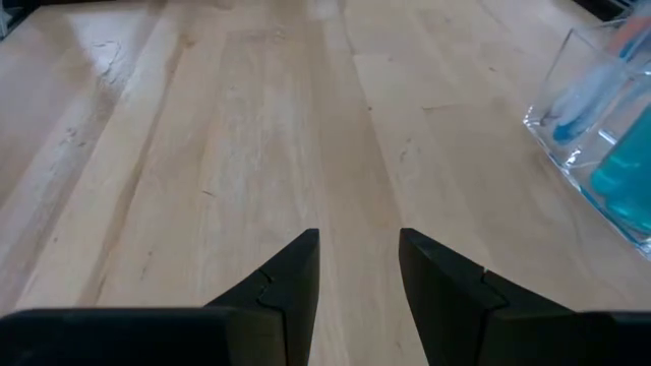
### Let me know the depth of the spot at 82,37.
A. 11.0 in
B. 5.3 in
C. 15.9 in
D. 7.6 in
C

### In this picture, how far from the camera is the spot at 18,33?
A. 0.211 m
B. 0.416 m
B

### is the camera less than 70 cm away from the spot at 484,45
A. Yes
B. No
A

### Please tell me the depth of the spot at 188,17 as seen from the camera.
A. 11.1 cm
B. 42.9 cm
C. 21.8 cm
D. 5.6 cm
B

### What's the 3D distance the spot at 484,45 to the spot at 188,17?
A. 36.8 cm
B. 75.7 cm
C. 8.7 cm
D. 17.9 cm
A

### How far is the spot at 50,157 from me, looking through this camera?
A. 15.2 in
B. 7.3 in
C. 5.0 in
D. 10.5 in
D

